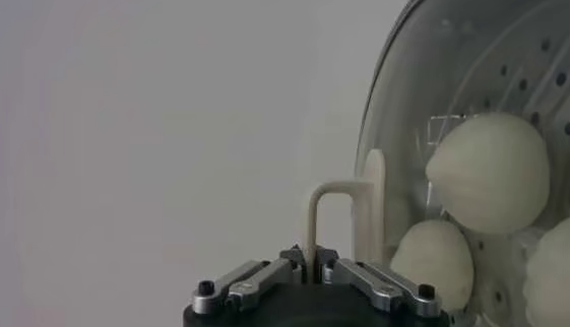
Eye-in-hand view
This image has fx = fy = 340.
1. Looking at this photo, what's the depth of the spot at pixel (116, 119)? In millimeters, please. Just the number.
477
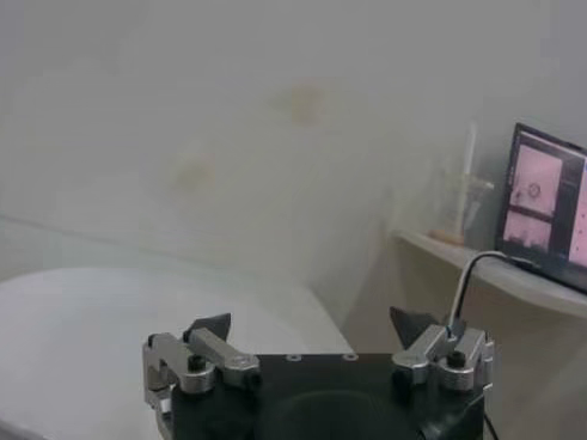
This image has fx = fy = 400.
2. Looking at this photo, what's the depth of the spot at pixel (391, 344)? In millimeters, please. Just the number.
821
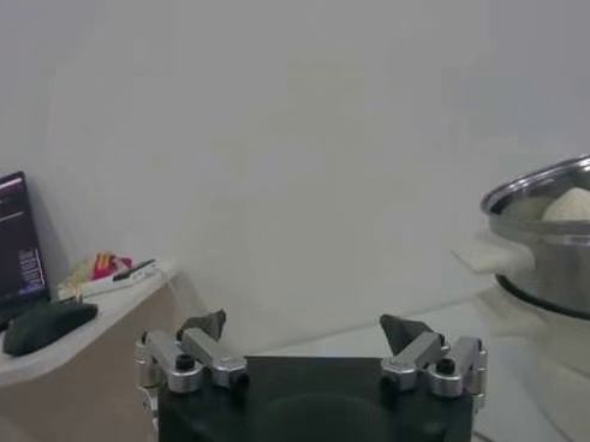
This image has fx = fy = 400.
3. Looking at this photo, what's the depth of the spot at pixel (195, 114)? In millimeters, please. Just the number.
681
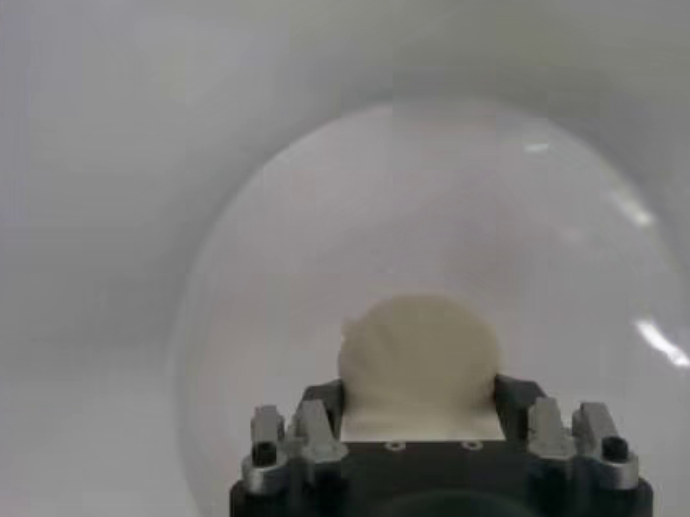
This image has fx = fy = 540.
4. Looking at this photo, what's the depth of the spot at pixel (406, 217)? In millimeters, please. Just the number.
318
